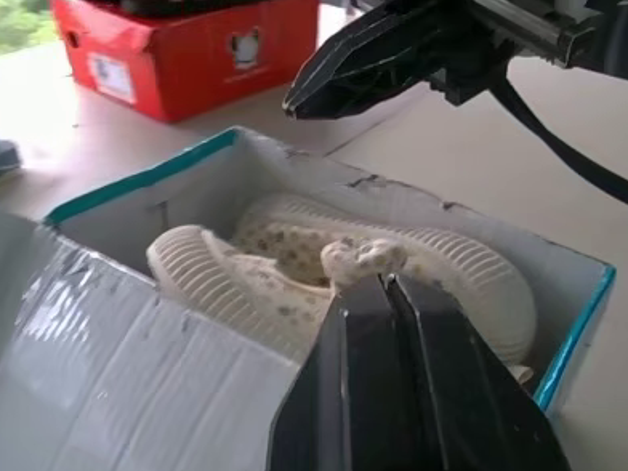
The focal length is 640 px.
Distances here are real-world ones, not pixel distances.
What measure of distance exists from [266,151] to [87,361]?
0.169 meters

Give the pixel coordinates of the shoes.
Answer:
(351, 273)

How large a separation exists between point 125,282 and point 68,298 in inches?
1.03

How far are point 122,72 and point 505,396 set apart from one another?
1.881 ft

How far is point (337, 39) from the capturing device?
0.767 feet

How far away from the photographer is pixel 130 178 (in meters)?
0.307

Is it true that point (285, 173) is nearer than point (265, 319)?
No

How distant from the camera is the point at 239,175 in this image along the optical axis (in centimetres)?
37.0

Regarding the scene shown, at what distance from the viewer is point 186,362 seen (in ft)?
0.722

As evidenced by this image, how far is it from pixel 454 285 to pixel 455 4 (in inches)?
4.45

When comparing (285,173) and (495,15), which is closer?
(495,15)

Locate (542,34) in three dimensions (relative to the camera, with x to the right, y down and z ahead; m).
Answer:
(0.077, -0.068, 0.213)

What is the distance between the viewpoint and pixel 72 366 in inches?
9.25

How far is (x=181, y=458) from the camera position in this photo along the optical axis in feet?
0.672

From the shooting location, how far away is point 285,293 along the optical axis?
260 millimetres

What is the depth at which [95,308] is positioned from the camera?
0.798ft

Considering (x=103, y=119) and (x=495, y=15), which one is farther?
(x=103, y=119)

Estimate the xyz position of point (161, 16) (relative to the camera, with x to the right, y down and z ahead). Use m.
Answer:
(-0.130, -0.187, 0.554)
